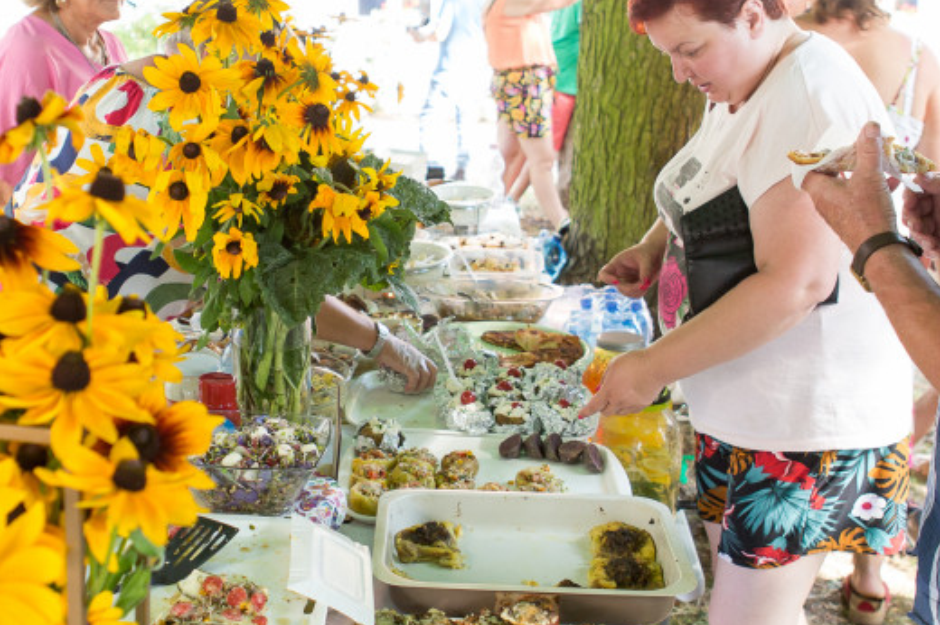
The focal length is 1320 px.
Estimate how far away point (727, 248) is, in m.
1.83
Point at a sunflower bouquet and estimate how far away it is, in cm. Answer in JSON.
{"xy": [13, 495], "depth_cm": 81.5}
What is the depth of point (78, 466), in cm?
81.4
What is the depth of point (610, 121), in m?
4.38
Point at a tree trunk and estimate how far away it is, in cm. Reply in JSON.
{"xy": [622, 56], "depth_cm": 431.1}
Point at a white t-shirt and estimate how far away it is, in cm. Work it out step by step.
Position in the image: (836, 338)
Opposite edges: (780, 60), (810, 448)
Apparent size = √((810 - 780)² + (448 - 60)²) = 389 px
Real size ≈ 52.9 cm
Distance from the camera = focal length · real size / apparent size = 1320 · 52.9 / 389 = 179.5 cm
